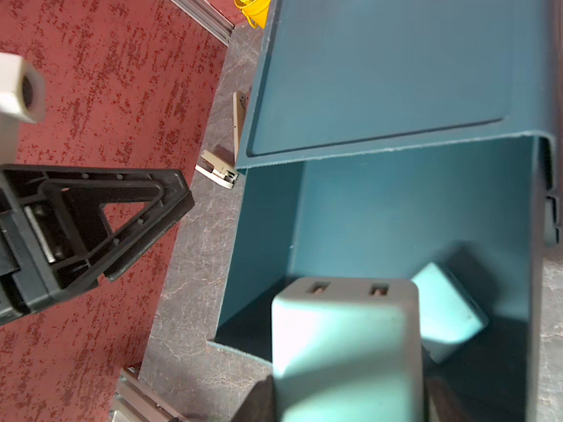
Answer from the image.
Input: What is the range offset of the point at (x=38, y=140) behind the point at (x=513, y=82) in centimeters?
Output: Roughly 51 centimeters.
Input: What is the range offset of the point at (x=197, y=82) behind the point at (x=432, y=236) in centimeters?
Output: Roughly 62 centimeters.
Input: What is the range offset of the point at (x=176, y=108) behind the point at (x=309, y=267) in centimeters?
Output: Roughly 52 centimeters.
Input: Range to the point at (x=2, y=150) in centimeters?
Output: Roughly 22 centimeters.
